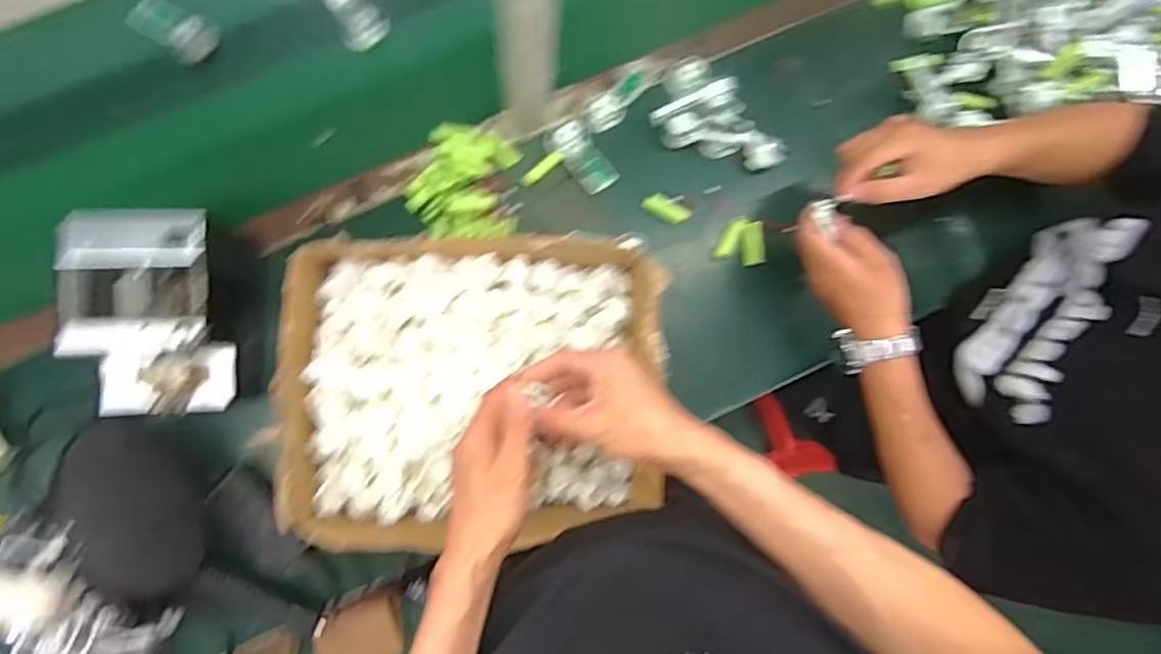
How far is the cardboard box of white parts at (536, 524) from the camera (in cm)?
69.7
